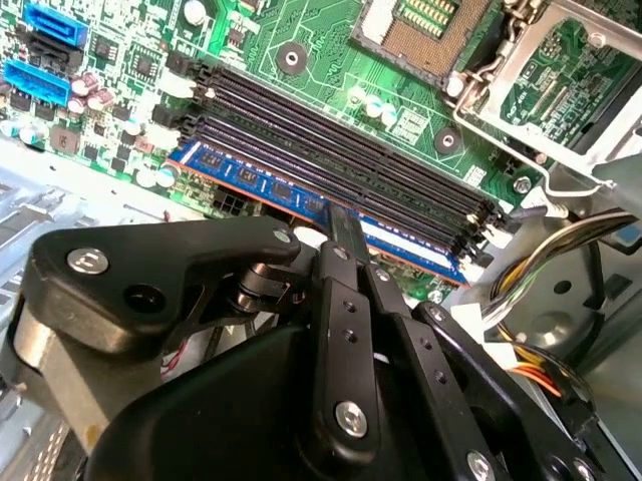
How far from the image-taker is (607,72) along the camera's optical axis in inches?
6.30

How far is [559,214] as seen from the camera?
0.610 feet

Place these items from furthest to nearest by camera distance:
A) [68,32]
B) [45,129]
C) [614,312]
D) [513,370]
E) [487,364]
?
[614,312] → [513,370] → [45,129] → [68,32] → [487,364]

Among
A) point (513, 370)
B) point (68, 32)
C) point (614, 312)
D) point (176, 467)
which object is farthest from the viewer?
point (614, 312)

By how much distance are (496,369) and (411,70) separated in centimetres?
11.4

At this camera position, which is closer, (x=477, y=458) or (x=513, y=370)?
(x=477, y=458)

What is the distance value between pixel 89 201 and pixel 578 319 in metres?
0.280

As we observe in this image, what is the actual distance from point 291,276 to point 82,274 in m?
0.053

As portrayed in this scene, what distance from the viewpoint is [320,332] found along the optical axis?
0.263ft

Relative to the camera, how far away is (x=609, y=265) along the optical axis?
0.219 metres

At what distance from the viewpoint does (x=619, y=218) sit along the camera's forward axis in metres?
0.179

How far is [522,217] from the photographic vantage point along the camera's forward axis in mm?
179

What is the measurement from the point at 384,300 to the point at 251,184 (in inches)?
2.91

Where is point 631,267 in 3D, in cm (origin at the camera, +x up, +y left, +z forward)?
(-1.5, -17.5, 22.0)

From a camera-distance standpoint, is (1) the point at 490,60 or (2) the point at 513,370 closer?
(1) the point at 490,60

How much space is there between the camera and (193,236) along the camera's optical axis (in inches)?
3.53

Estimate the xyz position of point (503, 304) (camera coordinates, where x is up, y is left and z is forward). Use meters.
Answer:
(-0.034, -0.096, 0.207)

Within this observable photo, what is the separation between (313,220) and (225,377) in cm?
9.4

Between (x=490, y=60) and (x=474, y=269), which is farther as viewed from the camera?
(x=474, y=269)

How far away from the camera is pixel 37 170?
0.186 meters

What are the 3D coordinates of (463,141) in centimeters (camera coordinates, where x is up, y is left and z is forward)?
(4.3, -6.3, 17.3)

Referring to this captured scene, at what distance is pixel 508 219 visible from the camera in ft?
0.569

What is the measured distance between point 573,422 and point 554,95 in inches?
5.73
